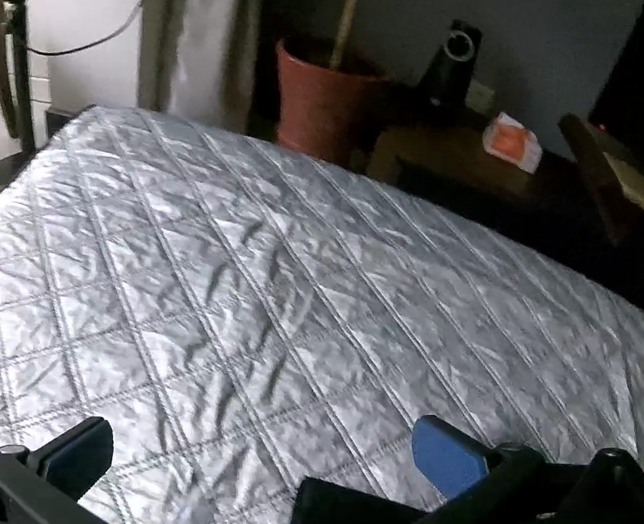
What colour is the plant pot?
The plant pot is reddish-brown.

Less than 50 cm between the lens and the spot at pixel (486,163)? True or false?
False.

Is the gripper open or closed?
Open

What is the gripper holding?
Nothing

